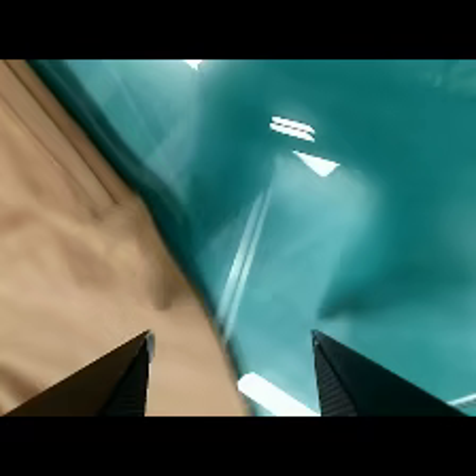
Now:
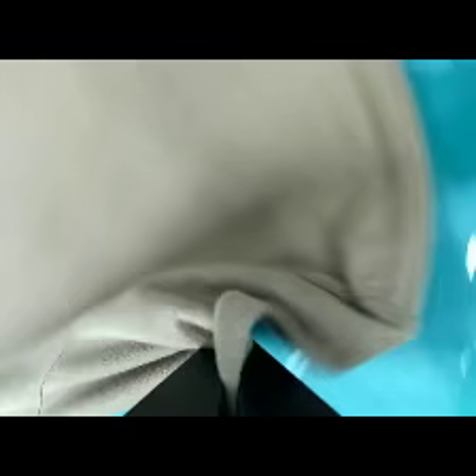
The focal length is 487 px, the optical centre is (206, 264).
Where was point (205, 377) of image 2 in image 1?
on the gripper
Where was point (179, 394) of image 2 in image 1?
on the gripper
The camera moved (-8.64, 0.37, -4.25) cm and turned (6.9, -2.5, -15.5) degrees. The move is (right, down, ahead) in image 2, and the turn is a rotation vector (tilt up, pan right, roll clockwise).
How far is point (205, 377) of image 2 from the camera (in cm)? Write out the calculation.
In image 1: it moves with the camera, so can't triangulate
Depth by eye ~ 12.5 cm
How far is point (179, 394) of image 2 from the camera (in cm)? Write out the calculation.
In image 1: it moves with the camera, so can't triangulate
Depth by eye ~ 11.6 cm
